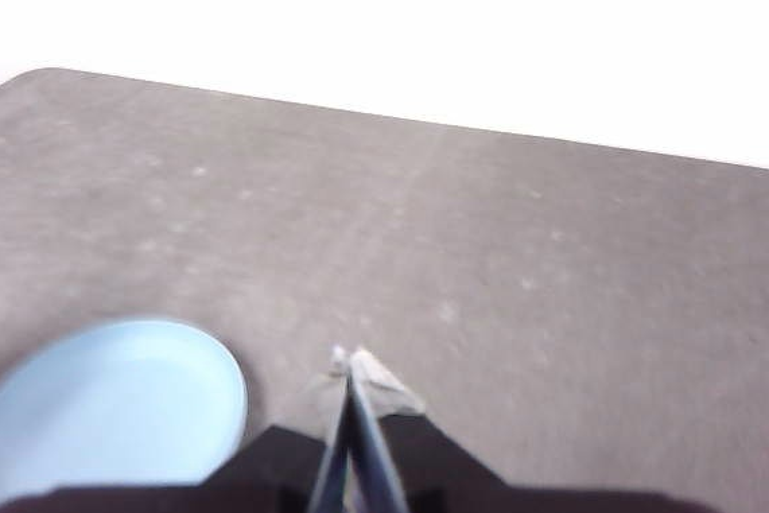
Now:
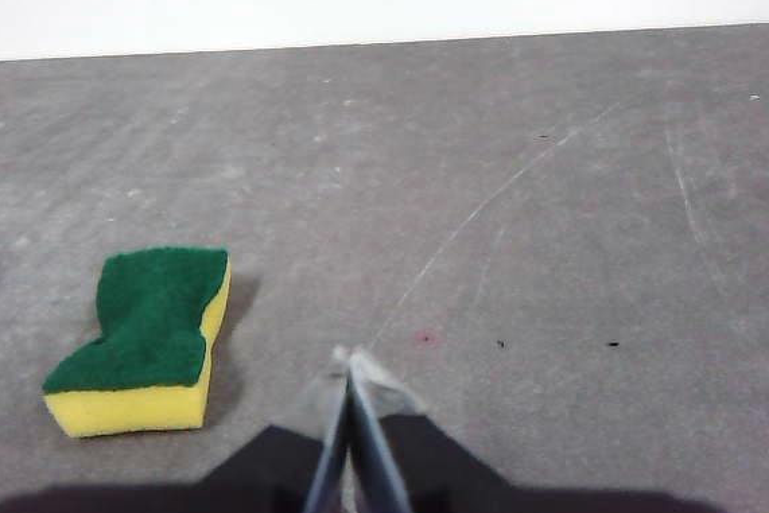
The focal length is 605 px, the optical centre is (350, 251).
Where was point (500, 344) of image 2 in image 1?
out of view
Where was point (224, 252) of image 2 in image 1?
hidden
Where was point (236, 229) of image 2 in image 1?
[455, 395]
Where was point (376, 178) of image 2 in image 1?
[582, 360]
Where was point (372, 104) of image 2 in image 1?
[580, 244]
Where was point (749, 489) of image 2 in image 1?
out of view
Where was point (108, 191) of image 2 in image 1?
[344, 314]
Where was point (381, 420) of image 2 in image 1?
on the gripper
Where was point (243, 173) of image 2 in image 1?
[458, 317]
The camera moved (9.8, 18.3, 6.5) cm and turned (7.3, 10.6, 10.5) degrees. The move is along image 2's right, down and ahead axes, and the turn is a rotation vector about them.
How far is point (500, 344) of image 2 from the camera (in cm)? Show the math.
In image 1: out of view, so can't triangulate
Depth ~ 30.3 cm
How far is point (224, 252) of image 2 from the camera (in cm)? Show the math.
In image 1: hidden, so can't triangulate
Depth ~ 33.1 cm
